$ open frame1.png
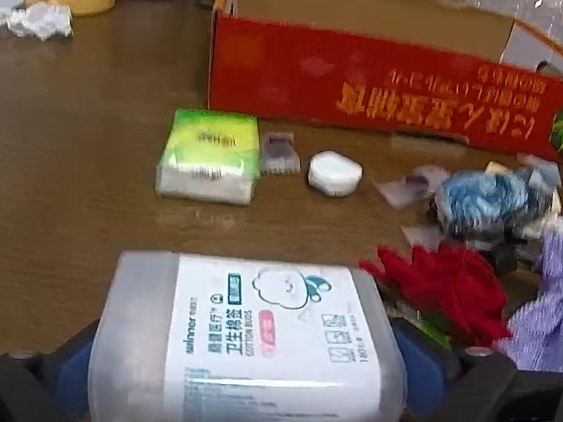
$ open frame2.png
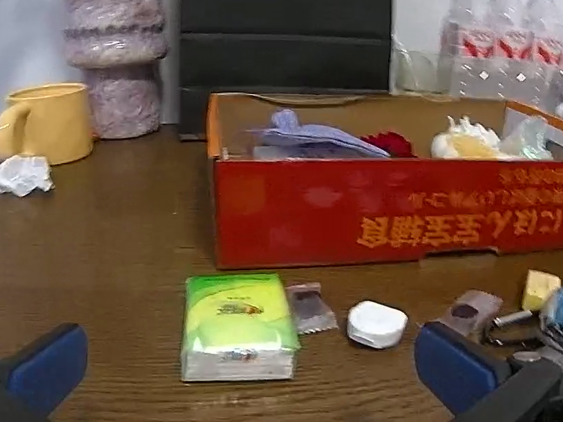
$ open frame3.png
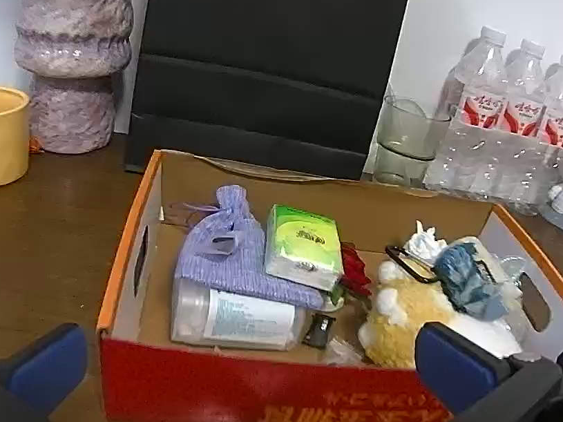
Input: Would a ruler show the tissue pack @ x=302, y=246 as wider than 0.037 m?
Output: yep
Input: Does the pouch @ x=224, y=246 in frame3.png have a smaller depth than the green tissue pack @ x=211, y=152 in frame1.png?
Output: nope
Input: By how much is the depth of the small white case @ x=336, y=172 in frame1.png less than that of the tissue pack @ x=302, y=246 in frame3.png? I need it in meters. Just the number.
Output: 0.062
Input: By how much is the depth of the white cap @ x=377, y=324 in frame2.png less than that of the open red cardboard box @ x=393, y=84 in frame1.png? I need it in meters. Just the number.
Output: 0.090
